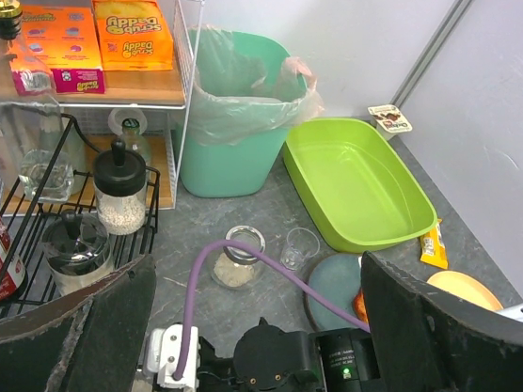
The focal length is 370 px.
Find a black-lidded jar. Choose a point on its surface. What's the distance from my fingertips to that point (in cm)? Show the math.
Where the fingertips would meet: pixel (256, 261), depth ≈ 14.9 cm
Black-lidded jar: pixel (119, 167), depth ≈ 43.7 cm
Forward = object depth - fingertip depth = 43.7 - 14.9 = 28.8 cm
Right of the fingertips ≈ -16.7 cm
Down from the fingertips ≈ -7.4 cm
Straight-line distance = √(forward² + right² + down²) = √(28.8² + (-16.7)² + (-7.4)²) = 34.1 cm
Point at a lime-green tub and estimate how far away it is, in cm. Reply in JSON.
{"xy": [362, 197], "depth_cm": 88.7}
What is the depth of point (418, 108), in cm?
107.0
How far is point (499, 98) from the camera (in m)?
0.861
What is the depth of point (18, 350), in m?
0.065
